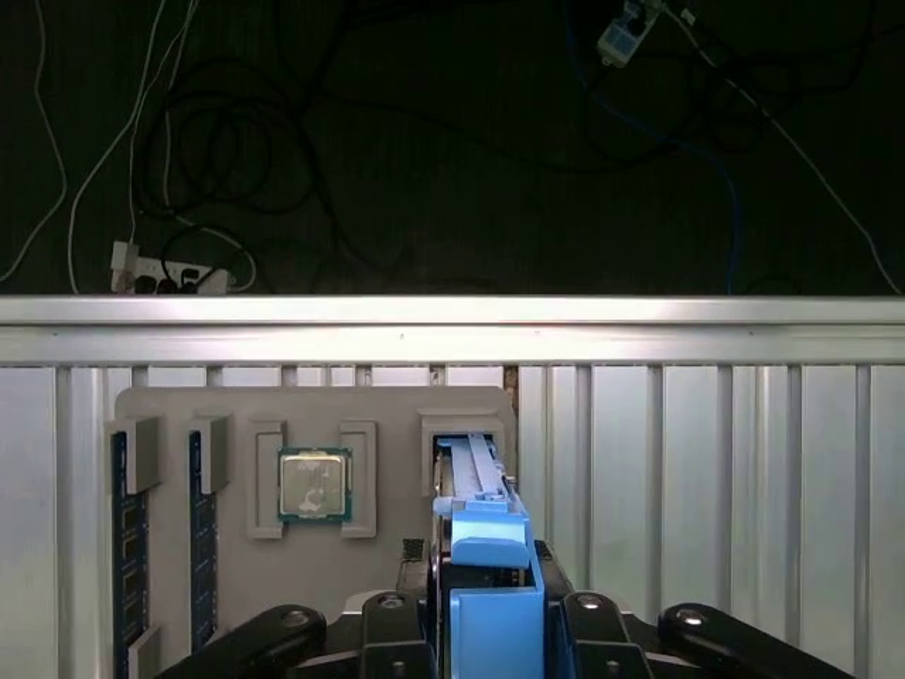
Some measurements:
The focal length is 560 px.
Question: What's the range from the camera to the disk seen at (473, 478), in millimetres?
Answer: 184 millimetres

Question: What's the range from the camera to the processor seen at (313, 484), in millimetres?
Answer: 282 millimetres

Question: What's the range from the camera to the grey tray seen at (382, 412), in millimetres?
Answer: 296 millimetres

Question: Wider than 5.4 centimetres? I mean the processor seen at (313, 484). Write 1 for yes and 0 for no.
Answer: 0

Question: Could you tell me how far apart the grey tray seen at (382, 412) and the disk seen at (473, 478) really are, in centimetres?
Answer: 12.0 centimetres

